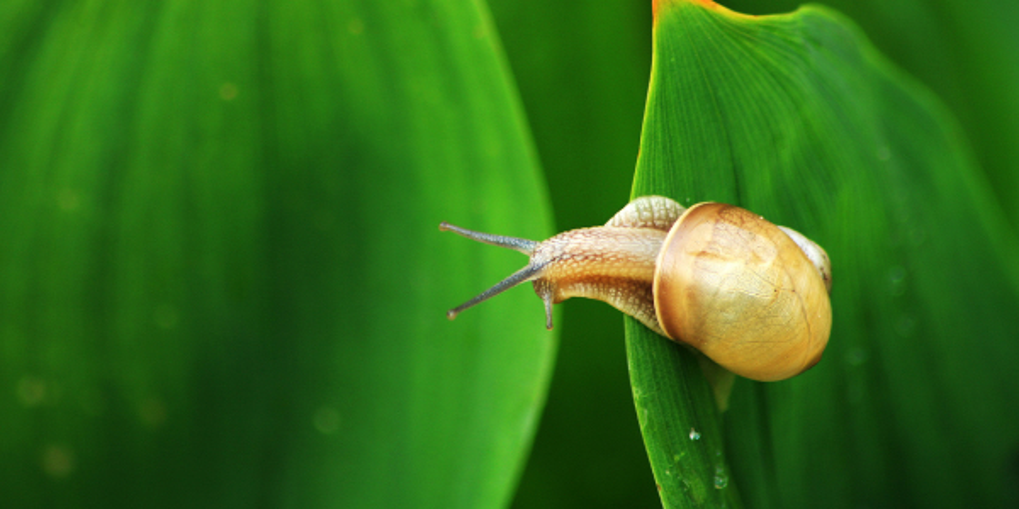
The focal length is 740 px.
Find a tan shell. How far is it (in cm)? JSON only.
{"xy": [741, 294], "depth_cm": 7.2}
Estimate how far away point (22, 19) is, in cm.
6.7
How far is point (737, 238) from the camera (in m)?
0.071
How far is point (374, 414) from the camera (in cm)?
7.9
